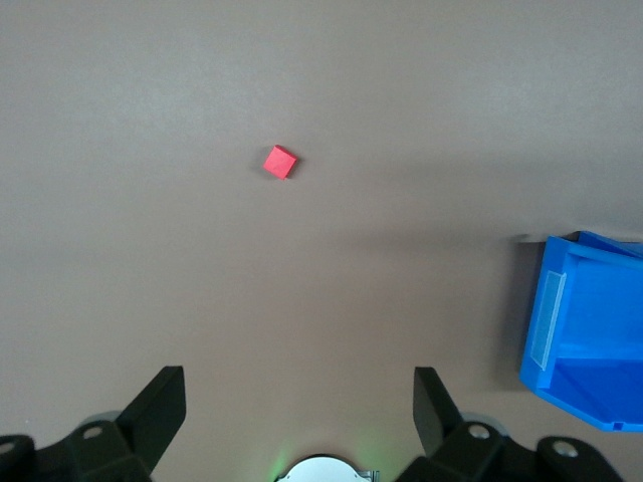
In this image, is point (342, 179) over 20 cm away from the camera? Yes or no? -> Yes
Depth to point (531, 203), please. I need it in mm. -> 585
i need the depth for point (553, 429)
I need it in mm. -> 699
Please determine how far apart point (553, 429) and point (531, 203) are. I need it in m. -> 0.426
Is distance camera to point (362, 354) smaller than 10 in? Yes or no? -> No
